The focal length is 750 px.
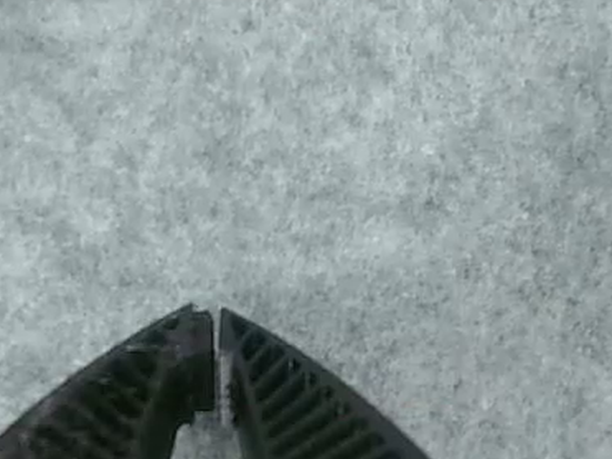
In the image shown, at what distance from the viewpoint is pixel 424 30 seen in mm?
142

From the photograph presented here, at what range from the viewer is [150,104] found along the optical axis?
0.129 m

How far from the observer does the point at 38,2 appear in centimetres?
12.5

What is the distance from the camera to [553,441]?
0.147m

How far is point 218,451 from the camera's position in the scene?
5.16 inches

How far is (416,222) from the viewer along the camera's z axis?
5.54 inches

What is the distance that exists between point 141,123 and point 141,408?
51mm

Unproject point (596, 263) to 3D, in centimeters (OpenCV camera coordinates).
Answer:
(5.6, 0.7, 14.9)

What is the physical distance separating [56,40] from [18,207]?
0.029 metres

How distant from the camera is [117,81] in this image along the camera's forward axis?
0.421 ft

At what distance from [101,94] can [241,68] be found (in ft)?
0.082

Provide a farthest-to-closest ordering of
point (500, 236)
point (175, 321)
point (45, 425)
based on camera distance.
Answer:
point (500, 236) > point (175, 321) > point (45, 425)

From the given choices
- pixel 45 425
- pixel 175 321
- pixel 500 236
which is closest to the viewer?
pixel 45 425

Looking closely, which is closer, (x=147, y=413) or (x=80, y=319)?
(x=147, y=413)

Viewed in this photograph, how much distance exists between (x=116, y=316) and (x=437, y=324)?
0.194 ft

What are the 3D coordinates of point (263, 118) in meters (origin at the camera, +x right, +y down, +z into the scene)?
(-0.008, -0.020, 0.134)

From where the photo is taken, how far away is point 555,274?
14.7 cm

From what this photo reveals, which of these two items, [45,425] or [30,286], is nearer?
[45,425]

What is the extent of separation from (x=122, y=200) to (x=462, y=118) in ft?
0.213

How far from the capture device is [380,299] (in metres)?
0.139

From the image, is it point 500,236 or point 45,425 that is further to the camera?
point 500,236

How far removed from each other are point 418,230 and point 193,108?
0.047 meters

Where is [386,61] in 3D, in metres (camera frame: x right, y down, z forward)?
(0.015, -0.031, 0.140)
